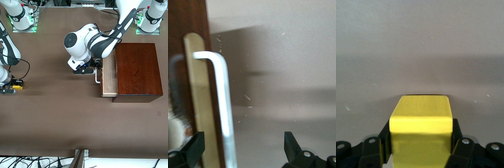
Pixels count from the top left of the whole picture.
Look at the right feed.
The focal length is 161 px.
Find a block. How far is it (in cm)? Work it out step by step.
Pixel: (420, 128)
Opposite edges: (389, 131), (452, 131)
Apparent span = 452 - 389 = 63 px
Real span ≈ 5.1 cm
Distance from the camera = focal length * real span / apparent span = 161 * 5.1 / 63 = 13.0 cm
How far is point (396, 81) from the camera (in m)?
0.174
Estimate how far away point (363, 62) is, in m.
0.169
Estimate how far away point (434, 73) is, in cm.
17.2
